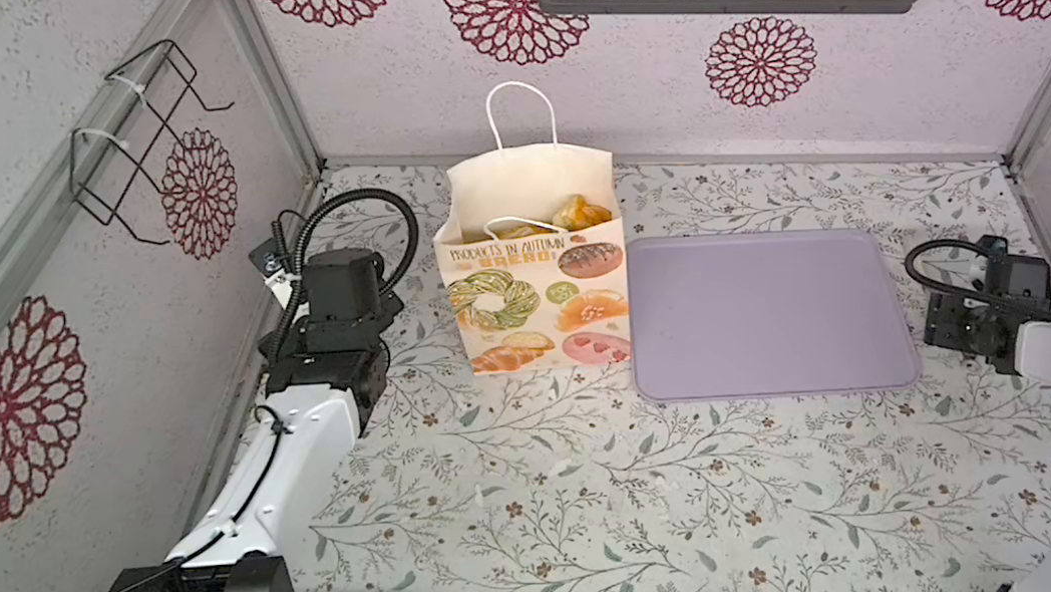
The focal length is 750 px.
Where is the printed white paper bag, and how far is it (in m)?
(534, 259), 0.831 m
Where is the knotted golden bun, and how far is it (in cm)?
(576, 214), 90.1 cm
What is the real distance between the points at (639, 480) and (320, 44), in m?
0.771
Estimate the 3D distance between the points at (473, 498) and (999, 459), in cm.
63.9
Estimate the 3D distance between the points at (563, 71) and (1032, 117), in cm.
75.5
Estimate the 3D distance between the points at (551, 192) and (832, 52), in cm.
50.8
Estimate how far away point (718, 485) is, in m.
0.896
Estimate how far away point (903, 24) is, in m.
1.101
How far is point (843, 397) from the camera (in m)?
0.972
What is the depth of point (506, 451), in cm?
92.6
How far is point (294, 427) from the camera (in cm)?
54.4
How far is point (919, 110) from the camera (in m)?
1.219
